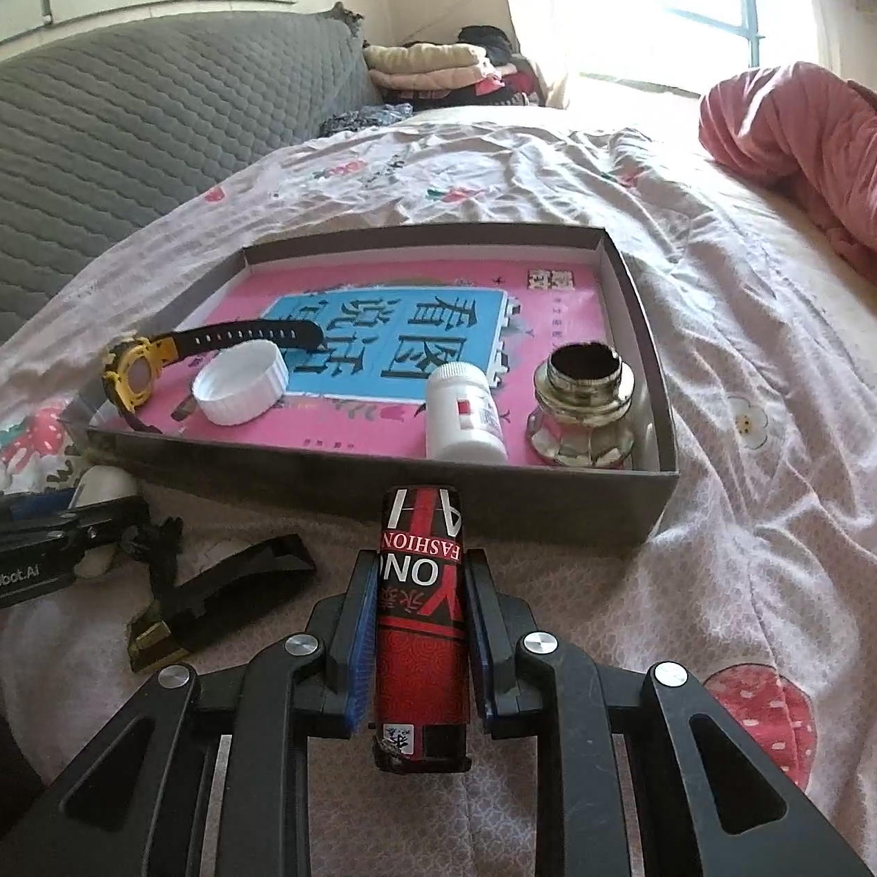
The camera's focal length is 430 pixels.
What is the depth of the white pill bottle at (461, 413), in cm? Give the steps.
True size ≈ 2.5 cm
Edges: (426, 414), (497, 413)
Size in pixels = √((497 - 426)² + (414 - 413)²) = 71 px
Distance = focal length × true size / size in pixels = 430 × 2.5 / 71 = 15.1 cm
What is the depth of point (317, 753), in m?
0.108
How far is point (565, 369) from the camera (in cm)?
14.1
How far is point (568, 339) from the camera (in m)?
0.210
